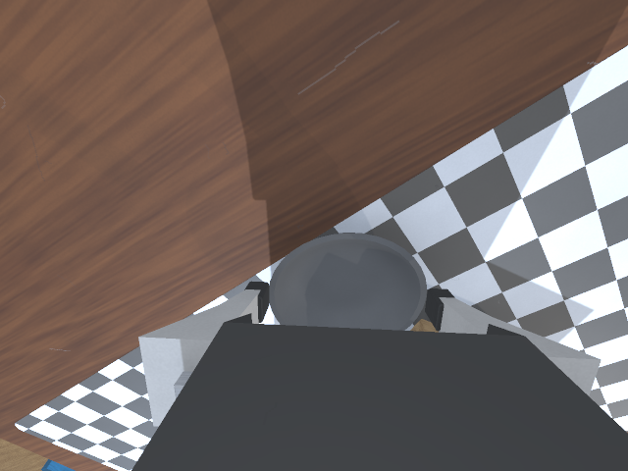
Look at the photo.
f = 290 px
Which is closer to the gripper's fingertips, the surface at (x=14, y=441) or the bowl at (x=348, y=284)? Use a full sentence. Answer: Of the bowl and the surface at (x=14, y=441), the fingertips are closer to the bowl.
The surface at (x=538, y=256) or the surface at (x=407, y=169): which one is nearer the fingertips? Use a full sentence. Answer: When the surface at (x=538, y=256) and the surface at (x=407, y=169) are compared by distance to the fingertips, the closer is the surface at (x=407, y=169).
